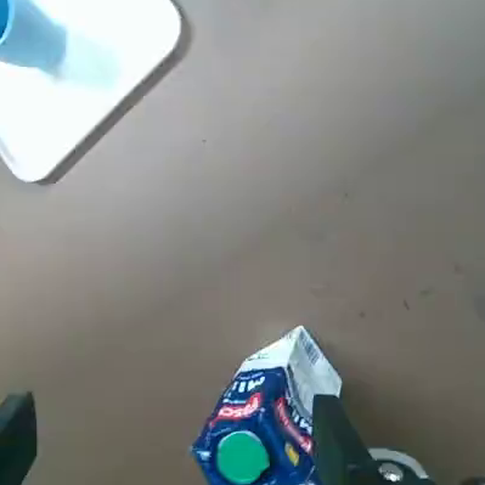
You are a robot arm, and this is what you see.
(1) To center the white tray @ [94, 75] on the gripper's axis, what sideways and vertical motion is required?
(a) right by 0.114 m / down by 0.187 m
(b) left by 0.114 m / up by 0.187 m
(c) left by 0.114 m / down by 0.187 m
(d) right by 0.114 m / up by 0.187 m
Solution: b
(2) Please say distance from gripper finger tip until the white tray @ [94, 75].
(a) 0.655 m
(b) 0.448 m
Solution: b
